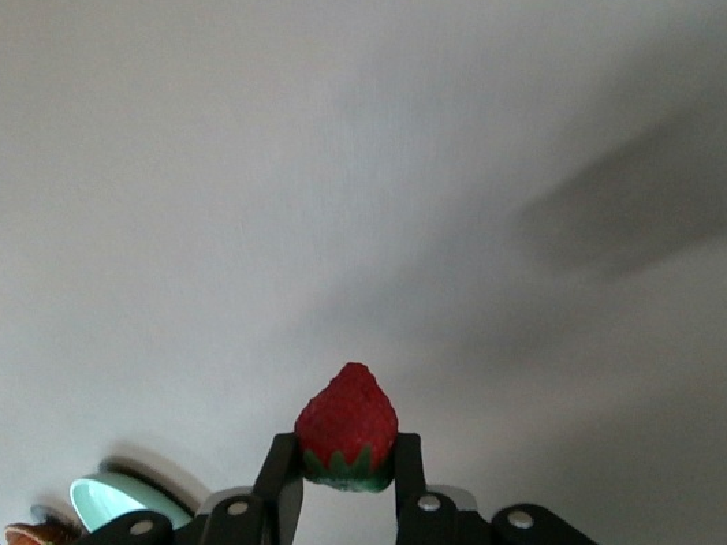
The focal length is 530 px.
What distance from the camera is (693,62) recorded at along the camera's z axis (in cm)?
15.2

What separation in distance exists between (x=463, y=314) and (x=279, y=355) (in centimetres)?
12.5

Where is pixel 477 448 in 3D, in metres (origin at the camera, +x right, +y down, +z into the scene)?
(0.061, 0.094, 0.279)

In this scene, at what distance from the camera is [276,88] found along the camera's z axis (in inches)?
8.64

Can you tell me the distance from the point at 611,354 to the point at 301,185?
0.498 feet

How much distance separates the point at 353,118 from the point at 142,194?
0.471 ft

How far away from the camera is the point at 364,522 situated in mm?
370

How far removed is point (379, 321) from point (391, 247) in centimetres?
4.5

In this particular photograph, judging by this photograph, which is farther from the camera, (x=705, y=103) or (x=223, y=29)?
(x=223, y=29)

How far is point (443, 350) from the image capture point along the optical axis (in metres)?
0.255

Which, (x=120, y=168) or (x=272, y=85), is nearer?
(x=272, y=85)

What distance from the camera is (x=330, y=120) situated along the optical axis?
21.6 centimetres

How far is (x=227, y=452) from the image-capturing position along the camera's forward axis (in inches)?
15.94

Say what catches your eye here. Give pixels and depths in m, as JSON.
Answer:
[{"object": "red strawberry", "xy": [345, 424], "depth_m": 0.147}]

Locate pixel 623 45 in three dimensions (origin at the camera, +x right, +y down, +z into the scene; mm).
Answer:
(80, -70, 158)

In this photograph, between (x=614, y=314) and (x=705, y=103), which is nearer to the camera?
(x=705, y=103)

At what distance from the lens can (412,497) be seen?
0.119 m

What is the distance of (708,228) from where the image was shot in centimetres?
17.3
